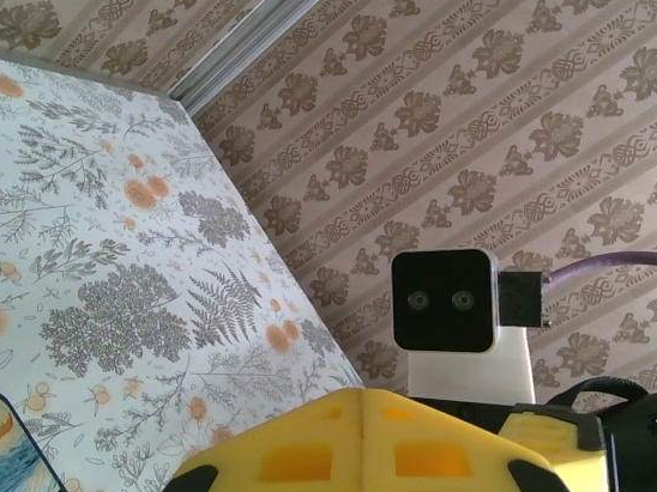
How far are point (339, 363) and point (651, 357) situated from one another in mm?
435

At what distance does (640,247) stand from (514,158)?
0.206 m

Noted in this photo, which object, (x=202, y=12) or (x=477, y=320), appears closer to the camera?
(x=477, y=320)

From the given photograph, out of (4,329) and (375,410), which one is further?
(4,329)

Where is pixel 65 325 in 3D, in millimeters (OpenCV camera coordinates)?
(-207, 62, 377)

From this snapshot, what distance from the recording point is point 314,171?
2.457ft

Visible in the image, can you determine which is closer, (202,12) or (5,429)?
(5,429)

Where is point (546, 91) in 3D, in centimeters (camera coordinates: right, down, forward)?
(29.9, -21.2, 62.0)

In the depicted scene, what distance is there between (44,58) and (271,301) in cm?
40.4

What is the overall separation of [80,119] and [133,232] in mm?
152

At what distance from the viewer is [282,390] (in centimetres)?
54.6

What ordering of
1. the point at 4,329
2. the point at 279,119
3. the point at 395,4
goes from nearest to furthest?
the point at 4,329 → the point at 395,4 → the point at 279,119

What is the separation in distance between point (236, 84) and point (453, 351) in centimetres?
69.9

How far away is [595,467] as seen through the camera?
105 mm

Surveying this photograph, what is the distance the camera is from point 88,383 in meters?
0.364

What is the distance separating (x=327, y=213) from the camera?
750 millimetres

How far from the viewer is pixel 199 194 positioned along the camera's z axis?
64.5cm

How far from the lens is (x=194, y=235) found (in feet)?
1.911

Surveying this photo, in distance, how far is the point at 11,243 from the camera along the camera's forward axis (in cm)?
38.0

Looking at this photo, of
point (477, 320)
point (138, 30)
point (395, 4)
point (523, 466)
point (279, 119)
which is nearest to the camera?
point (523, 466)

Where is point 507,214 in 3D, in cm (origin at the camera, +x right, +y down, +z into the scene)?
(25.8, -4.5, 65.8)

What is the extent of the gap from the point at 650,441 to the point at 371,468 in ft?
0.671

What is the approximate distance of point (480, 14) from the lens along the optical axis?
635 millimetres
